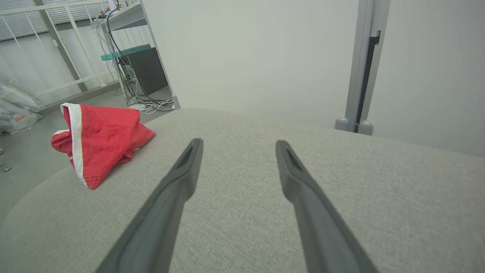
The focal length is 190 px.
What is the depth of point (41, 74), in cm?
234.1
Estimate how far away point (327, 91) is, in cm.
61.6
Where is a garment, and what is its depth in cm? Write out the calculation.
Pixel: (100, 141)
Opposite edges: (74, 103), (124, 162)
Size in pixels = √((124 - 74)² + (162 - 103)²) = 77 px
Physical size ≈ 14.0 cm
Depth = focal length · physical size / size in pixels = 190 · 14.0 / 77 = 34.5 cm
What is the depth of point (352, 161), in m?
0.271
